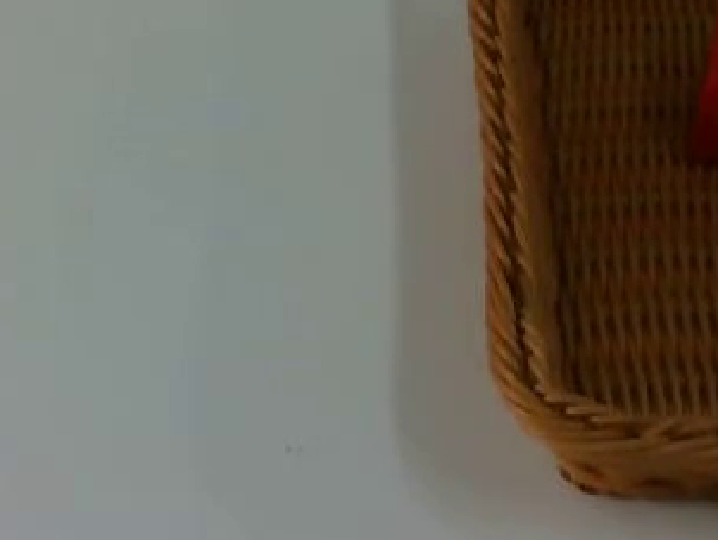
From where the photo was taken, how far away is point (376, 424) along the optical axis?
0.472 metres

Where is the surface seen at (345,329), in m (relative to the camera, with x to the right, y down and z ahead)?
(-0.004, 0.020, 0.497)

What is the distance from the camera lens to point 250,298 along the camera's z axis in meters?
0.505

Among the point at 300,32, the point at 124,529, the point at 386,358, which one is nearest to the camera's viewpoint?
the point at 124,529

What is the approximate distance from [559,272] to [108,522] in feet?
0.571

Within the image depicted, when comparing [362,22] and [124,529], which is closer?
[124,529]

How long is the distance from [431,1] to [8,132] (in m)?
0.184

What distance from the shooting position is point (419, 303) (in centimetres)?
50.6

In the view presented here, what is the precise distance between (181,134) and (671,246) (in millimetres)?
187

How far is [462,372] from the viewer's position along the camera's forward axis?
0.488m

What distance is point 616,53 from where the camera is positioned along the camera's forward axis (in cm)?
57.5

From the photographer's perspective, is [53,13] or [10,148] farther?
[53,13]

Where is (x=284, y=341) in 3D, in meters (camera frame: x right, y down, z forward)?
(-0.025, 0.024, 0.493)

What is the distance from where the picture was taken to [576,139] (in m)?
0.543

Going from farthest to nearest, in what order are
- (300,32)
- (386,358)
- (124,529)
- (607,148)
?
(300,32)
(607,148)
(386,358)
(124,529)

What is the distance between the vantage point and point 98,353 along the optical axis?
19.18 inches

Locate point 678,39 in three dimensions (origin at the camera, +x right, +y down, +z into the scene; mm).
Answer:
(125, -90, 580)

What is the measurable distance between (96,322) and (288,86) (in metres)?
0.136

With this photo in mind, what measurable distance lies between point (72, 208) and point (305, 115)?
0.099 meters

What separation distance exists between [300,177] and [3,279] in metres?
0.116

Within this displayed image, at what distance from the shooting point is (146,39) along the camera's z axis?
0.591 meters

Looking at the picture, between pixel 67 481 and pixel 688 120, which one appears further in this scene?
pixel 688 120

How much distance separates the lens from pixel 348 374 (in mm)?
485
